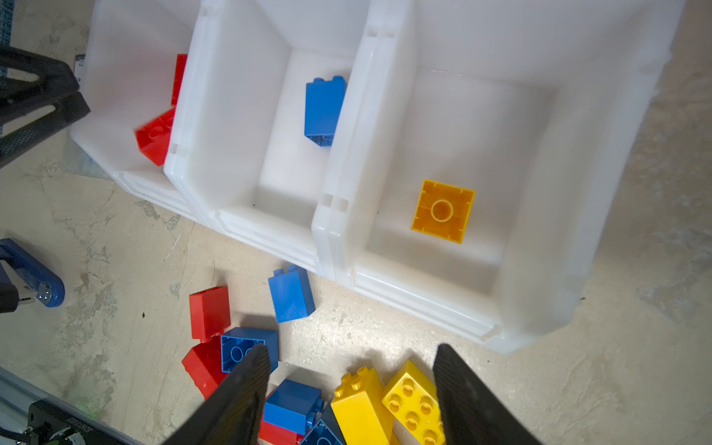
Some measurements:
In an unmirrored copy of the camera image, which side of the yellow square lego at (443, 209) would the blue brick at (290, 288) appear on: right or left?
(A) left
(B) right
(A) left
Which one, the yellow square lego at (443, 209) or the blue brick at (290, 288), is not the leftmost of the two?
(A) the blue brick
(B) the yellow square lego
(B) the yellow square lego
